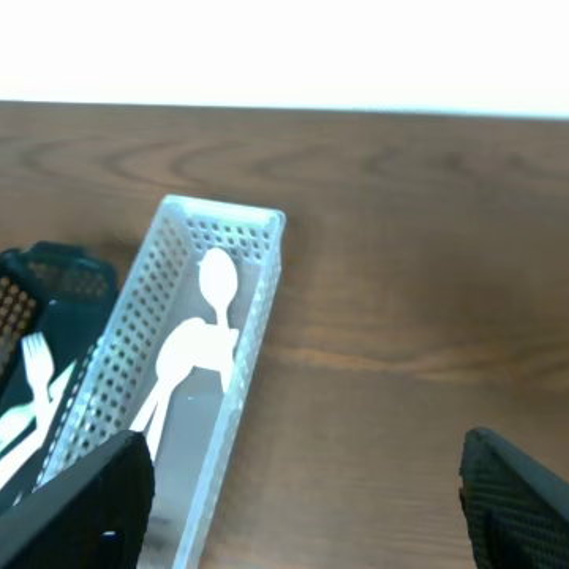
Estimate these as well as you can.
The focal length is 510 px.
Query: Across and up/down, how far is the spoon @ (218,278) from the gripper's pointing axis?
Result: 8.4 centimeters left, 14.6 centimeters down
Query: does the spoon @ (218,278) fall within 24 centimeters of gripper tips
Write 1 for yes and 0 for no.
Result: 0
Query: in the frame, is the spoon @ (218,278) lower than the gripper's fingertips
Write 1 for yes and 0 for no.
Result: 0
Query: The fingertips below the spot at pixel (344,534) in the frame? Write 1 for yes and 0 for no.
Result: 0
